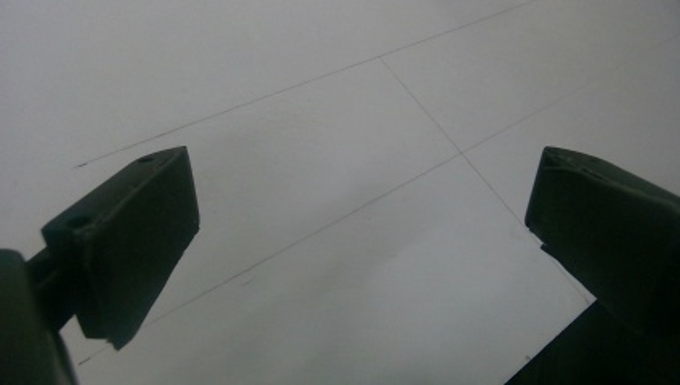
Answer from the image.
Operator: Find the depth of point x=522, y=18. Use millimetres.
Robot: 295 millimeters.
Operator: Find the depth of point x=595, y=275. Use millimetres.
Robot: 72 millimeters.
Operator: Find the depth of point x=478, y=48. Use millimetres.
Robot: 269 millimeters.
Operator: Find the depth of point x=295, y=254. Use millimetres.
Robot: 175 millimeters.
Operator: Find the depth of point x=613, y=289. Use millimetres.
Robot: 68 millimeters.
